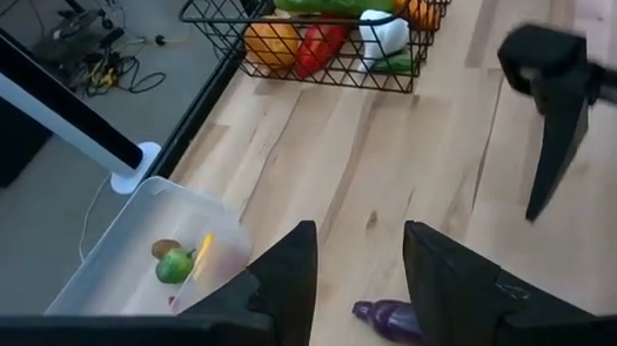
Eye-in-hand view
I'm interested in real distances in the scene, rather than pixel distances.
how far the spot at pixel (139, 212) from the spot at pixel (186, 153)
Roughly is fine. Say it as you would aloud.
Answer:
five inches
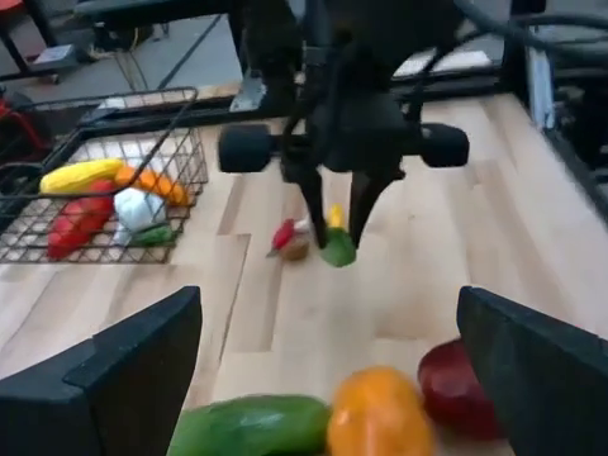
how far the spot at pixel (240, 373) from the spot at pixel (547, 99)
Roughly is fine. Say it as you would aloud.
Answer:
twenty-one inches
